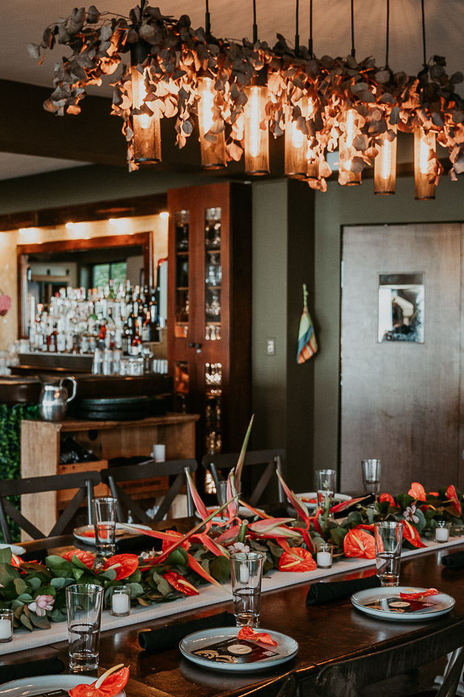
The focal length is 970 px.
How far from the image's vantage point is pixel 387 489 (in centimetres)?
779

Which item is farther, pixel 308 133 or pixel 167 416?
pixel 167 416

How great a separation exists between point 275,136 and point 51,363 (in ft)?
21.7

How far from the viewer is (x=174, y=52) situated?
9.67ft

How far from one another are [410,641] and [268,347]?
19.6ft

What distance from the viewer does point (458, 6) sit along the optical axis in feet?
15.0

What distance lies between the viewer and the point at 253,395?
7911mm

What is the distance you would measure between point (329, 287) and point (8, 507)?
474 cm

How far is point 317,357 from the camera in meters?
7.96

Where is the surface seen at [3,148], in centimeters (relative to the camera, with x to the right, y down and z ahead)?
(-149, -130, 629)

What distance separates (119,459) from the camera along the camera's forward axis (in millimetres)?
5823

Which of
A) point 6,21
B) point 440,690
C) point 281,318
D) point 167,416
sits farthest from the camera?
point 281,318

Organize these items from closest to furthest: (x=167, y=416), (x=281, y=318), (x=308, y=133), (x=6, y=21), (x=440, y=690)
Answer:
(x=440, y=690)
(x=308, y=133)
(x=6, y=21)
(x=167, y=416)
(x=281, y=318)

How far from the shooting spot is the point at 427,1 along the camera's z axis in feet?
14.7

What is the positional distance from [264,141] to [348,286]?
4.50m

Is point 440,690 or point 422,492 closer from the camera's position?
point 440,690

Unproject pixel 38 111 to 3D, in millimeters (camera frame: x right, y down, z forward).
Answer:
(-1251, -1528, 6256)

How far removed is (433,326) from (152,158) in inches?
183

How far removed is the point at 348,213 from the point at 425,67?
157 inches

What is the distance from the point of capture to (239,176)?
765 cm

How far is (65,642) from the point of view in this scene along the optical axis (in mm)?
2224

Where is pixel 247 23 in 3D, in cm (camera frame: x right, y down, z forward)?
(7, -159, 480)
